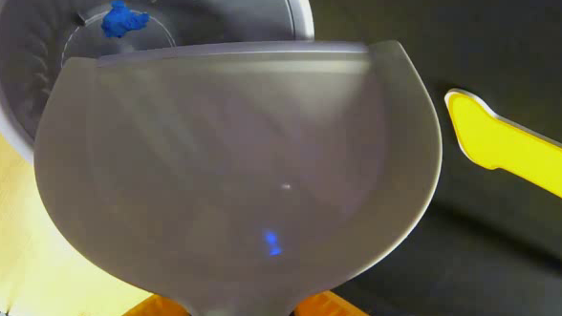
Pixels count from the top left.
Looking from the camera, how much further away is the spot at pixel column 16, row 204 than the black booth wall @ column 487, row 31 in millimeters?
142 millimetres
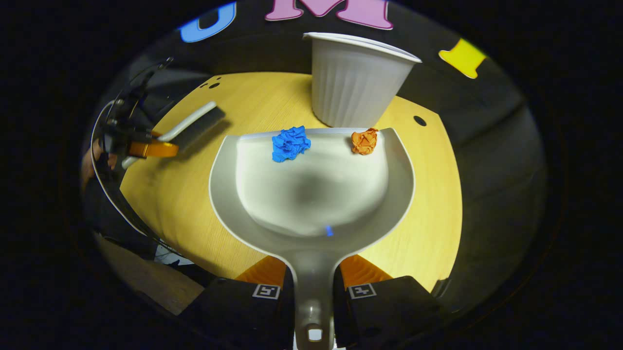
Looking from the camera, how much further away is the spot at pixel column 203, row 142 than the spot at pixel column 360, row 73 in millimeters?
159 millimetres
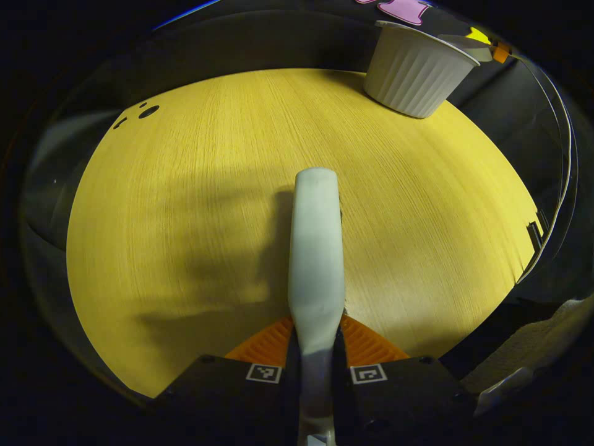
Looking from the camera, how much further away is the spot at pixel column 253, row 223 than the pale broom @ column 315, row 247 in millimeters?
66 millimetres
